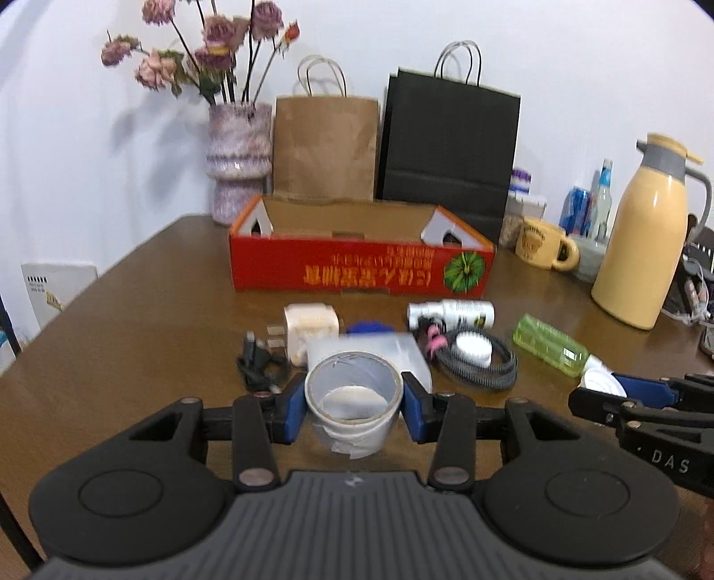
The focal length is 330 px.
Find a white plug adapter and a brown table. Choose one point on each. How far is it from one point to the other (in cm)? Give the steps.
White plug adapter: pixel (312, 326), depth ≈ 26.8 cm
Brown table: pixel (134, 321), depth ≈ 30.6 cm
Offset across the image ≈ 20.7 cm
Depth offset = 30.6 - 26.8 = 3.8 cm
Total distance = √(offset across the image² + depth offset²) = √(20.7² + 3.8²) = 21.0 cm
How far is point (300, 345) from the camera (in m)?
0.272
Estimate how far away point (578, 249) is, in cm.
53.4
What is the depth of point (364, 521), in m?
0.048
